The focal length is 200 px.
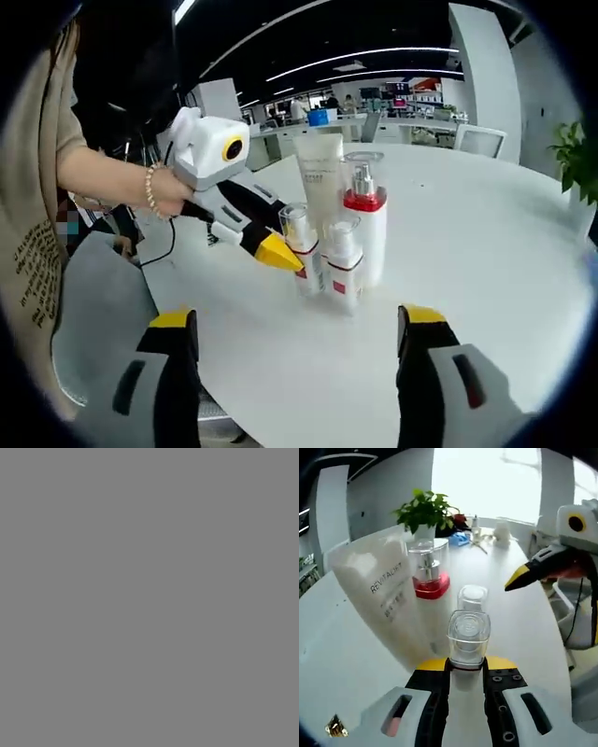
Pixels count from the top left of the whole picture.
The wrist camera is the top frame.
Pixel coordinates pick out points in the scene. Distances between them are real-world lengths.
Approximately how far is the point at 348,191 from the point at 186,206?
18.3cm

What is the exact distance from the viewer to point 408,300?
20.1 centimetres

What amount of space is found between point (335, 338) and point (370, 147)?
37.64 inches

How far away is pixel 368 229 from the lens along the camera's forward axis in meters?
0.178

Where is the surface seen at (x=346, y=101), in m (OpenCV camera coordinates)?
(1.363, -3.410, 4.576)

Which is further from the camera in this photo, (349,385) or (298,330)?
(298,330)

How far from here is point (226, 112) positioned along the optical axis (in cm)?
390.8

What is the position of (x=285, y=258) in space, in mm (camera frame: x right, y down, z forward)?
(-11, 32, 184)

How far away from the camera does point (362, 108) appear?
14.554 feet

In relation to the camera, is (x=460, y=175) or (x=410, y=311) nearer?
(x=410, y=311)

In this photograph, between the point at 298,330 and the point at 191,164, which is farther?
the point at 298,330

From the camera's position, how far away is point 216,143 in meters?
0.156

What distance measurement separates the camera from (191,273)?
1.098ft

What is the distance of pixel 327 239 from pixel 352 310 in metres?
0.097

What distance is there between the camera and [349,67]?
13.005 ft

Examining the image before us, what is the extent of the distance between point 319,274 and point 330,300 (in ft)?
0.164

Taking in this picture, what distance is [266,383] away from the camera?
15.0cm
